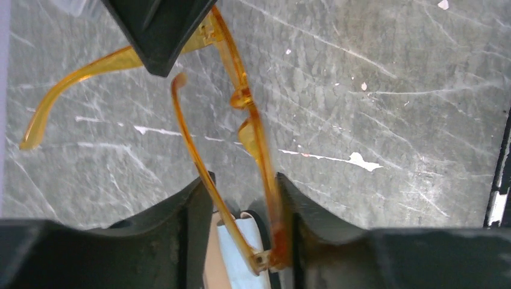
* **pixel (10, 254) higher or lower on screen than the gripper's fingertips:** Lower.
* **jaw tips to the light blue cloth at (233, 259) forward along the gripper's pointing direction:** 1.4 centimeters.
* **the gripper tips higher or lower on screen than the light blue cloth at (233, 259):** Higher.
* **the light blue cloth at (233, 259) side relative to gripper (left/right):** Left.
